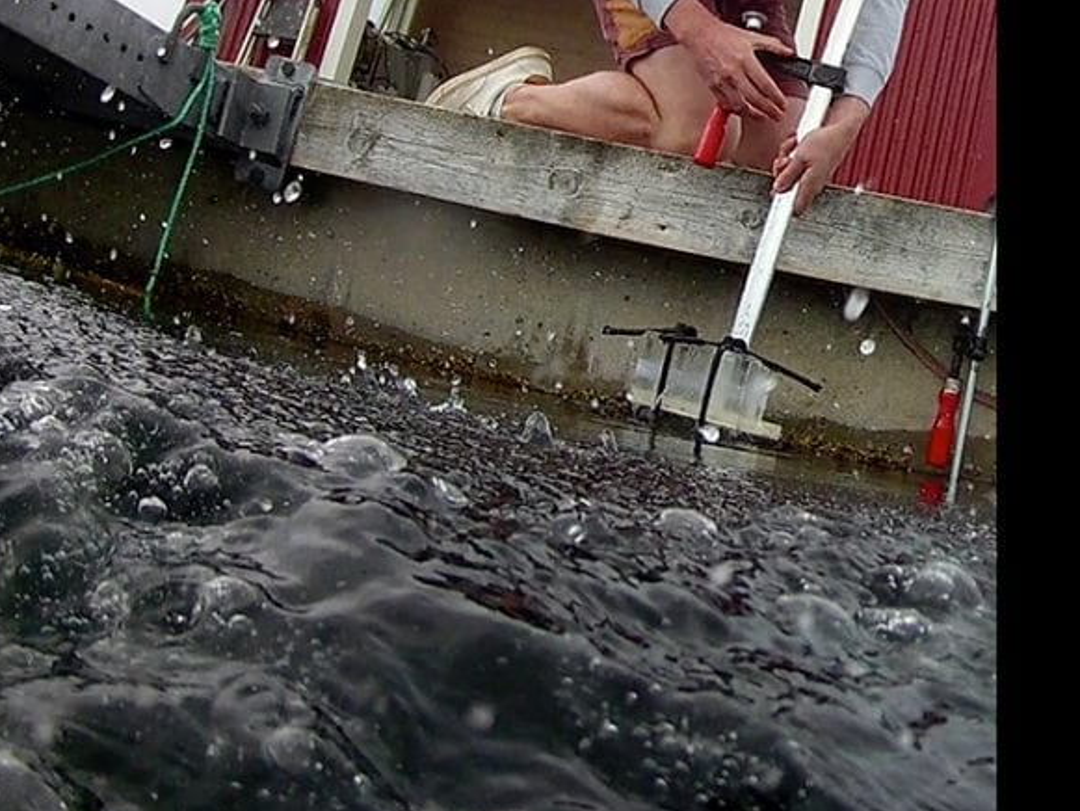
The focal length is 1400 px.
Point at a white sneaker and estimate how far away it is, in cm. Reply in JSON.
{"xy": [489, 82], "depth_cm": 310.5}
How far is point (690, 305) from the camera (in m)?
2.80
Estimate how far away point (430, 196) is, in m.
2.76
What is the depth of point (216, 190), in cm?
291.0
